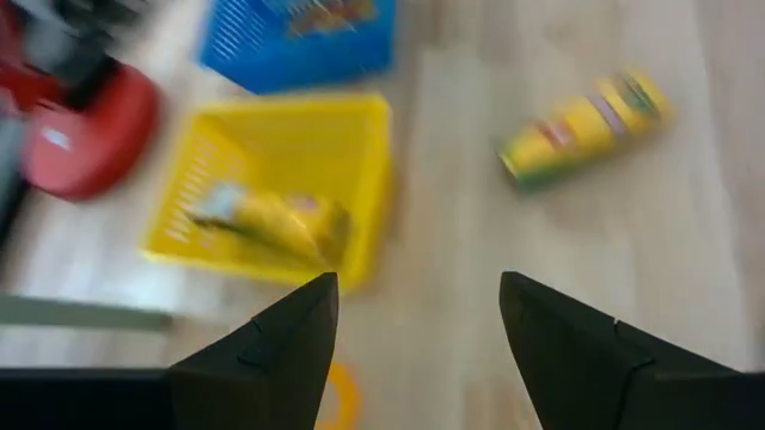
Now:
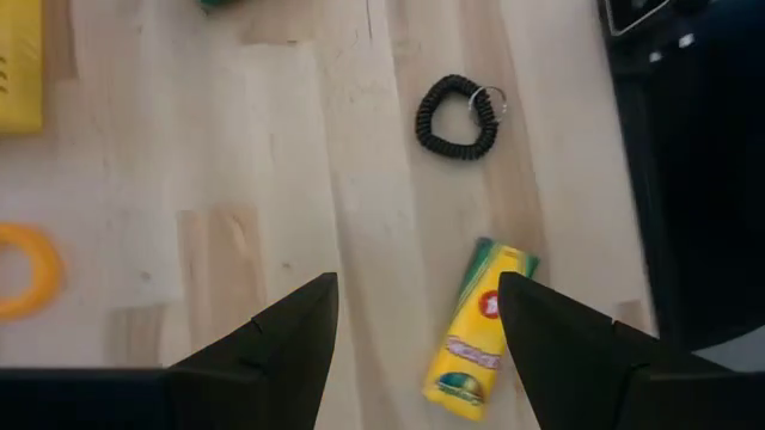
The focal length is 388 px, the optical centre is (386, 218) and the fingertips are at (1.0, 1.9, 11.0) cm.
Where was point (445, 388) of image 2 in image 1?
out of view
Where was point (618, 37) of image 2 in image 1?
out of view
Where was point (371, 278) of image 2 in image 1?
out of view
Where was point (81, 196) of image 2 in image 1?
[385, 344]
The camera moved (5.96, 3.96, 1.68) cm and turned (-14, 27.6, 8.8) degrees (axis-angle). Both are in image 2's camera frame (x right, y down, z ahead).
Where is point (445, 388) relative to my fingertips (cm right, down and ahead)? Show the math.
In image 1: out of view, so can't triangulate
Depth by eye ~ 20.5 cm
Right of the camera = (x - centre x) * depth / focal length = (445 - 386) * 20.5 / 388 = 3.1 cm
Down from the camera = (y - centre y) * depth / focal length = (388 - 218) * 20.5 / 388 = 9.0 cm
From the fingertips = (right, down, depth) - fingertips = (3.1, 9.0, 20.5) - (1.0, 1.9, 11.0) = (2.1, 7.1, 9.5) cm
Between the fingers? no
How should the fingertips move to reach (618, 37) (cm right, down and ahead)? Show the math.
In image 1: out of view, so can't triangulate
Depth by eye ~ 24.6 cm
Right of the camera ~ 14.9 cm
Down from the camera ~ -11.7 cm
From the fingertips = (right, down, depth) - fingertips = (14.9, -11.7, 24.6) - (1.0, 1.9, 11.0) = (13.9, -13.6, 13.6) cm
Between the fingers? no
